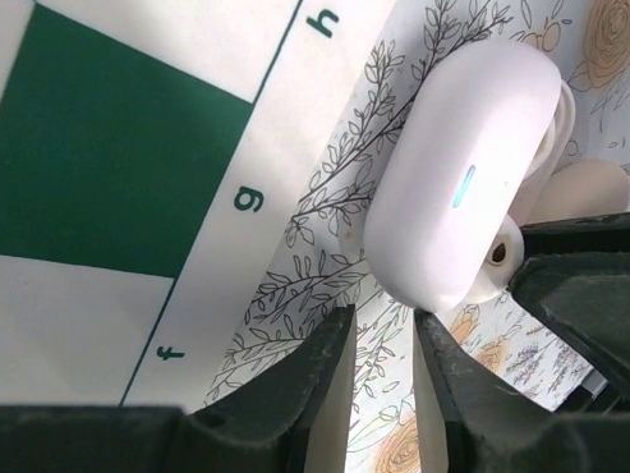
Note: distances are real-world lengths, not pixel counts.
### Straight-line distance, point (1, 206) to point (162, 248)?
0.027 metres

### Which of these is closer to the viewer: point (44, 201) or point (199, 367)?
point (44, 201)

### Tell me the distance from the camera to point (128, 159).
0.096 metres

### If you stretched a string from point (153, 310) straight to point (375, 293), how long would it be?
0.065 metres

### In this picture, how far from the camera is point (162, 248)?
0.107 metres

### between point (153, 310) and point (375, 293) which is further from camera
point (375, 293)

